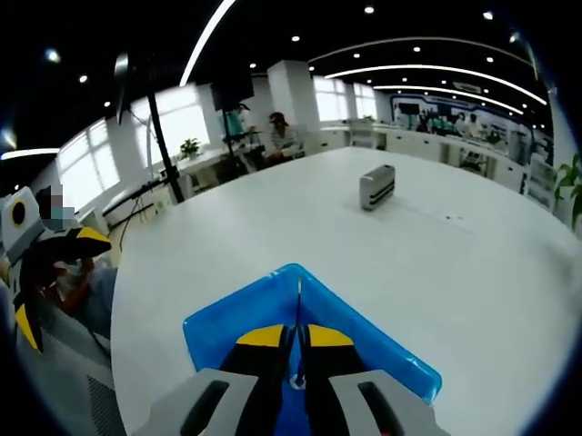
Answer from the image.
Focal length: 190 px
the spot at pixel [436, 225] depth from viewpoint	280 millimetres
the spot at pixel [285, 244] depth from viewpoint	298 millimetres
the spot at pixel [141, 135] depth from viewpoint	2590 millimetres
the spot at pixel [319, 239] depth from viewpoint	299 millimetres
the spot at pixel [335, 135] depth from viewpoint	2897 millimetres
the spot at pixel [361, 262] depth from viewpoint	242 millimetres
